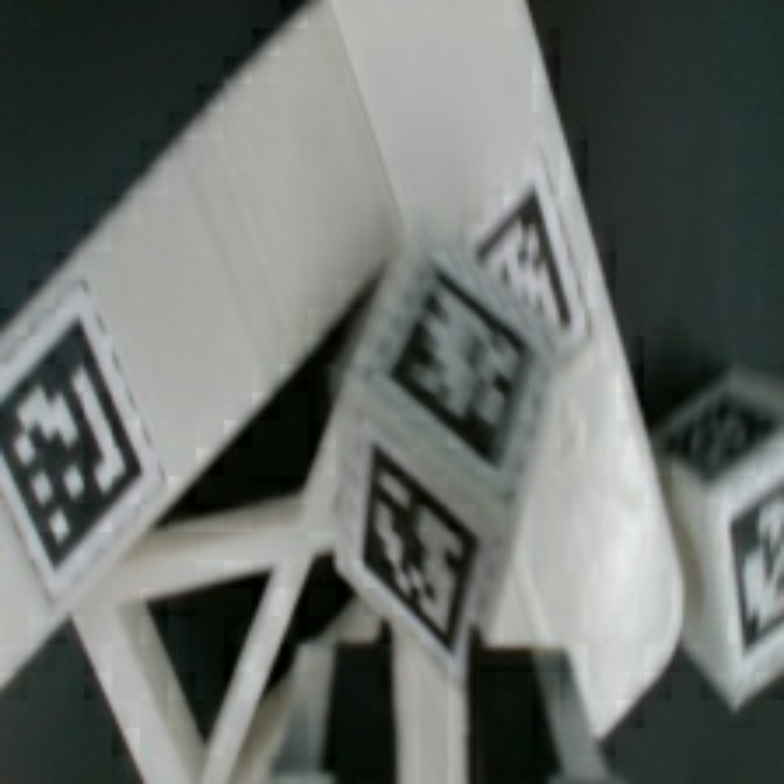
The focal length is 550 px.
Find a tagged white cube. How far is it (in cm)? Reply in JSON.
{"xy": [719, 456], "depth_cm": 13.3}
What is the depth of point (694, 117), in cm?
14.6
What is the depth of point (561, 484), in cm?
12.9
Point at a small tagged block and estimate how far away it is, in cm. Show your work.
Position in the image: (439, 411)
Edges: (336, 430), (521, 481)
Size in the image = √((521 - 336)² + (481 - 430)²) = 192 px
True size ≈ 3.3 cm
Distance = focal length × true size / size in the image = 550 × 3.3 / 192 = 9.5 cm
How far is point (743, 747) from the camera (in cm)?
16.8
